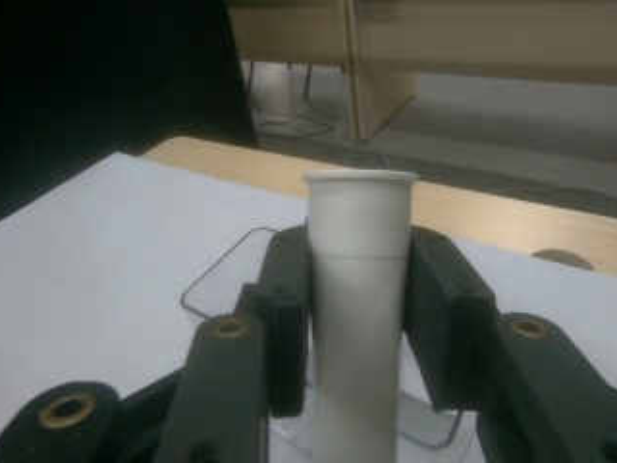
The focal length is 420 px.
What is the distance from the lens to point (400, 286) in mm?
80

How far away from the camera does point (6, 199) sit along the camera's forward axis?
97.0 centimetres

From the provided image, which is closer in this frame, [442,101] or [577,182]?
[577,182]

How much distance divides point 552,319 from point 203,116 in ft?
4.33

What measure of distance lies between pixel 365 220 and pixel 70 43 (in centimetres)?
123.9

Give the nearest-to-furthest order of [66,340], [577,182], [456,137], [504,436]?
[504,436] → [66,340] → [577,182] → [456,137]

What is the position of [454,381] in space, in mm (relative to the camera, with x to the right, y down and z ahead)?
(25, 26, 72)

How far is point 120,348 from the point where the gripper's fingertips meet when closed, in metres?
0.26

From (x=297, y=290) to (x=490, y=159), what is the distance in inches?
70.07

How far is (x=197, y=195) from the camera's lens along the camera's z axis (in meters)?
0.46

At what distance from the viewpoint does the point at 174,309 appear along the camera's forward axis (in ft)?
1.10

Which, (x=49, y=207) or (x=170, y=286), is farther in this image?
(x=49, y=207)

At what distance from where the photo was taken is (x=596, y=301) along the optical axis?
0.908 feet

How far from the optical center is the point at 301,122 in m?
2.17

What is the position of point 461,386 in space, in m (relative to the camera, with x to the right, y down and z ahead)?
(0.027, 0.027, 0.072)

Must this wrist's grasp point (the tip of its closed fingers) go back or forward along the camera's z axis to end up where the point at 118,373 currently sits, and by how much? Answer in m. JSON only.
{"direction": "forward", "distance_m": 0.182}

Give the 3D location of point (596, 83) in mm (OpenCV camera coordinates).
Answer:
(915, -468, 1295)

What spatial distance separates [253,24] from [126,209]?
1.65 metres

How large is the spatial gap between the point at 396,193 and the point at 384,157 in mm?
1764

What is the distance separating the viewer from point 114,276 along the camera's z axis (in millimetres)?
377

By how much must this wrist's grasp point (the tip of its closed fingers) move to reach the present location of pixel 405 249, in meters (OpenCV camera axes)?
(0.007, -0.003, -0.032)

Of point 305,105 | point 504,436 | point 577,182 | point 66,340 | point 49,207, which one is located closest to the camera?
point 504,436

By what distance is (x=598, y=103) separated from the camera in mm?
1883

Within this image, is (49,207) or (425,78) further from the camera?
(425,78)

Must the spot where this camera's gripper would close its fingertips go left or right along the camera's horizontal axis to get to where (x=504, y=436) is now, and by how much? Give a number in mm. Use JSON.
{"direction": "right", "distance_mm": 17}

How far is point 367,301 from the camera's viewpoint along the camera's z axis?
0.08 metres

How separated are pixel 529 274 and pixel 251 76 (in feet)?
8.90
